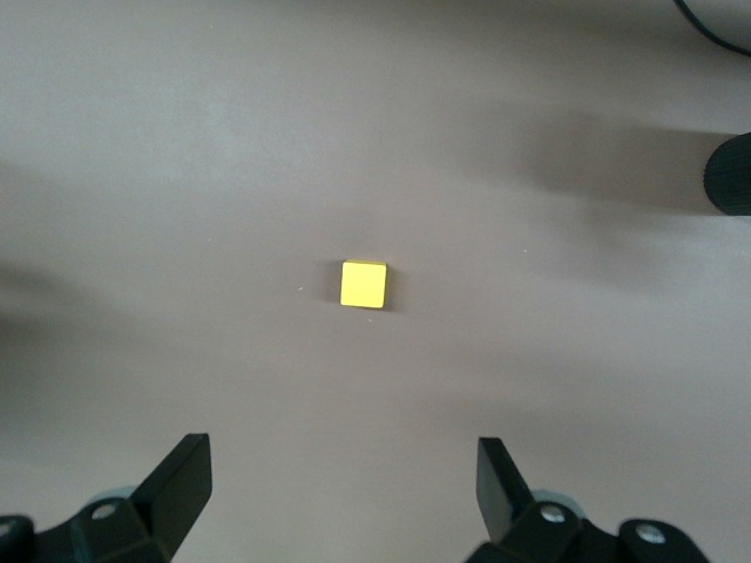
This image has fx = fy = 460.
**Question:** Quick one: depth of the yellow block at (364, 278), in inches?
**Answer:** ~20.6 inches

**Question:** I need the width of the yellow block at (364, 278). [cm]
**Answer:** ~4.9 centimeters

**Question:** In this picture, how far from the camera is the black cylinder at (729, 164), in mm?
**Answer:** ~499 millimeters

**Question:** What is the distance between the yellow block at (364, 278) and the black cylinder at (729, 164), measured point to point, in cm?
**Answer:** ~42.5 centimeters

